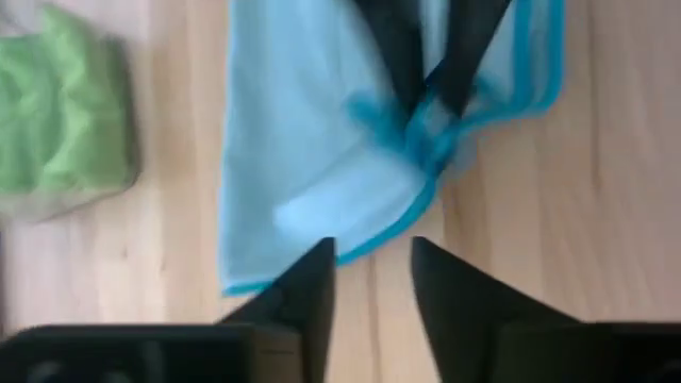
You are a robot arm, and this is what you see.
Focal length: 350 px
Relative to the jaws and in their own frame, the green weave is 20.9 centimeters to the left, 0.0 centimeters up and 15.9 centimeters forward.
Right now, the blue towel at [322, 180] is 11.6 centimeters from the gripper tips.
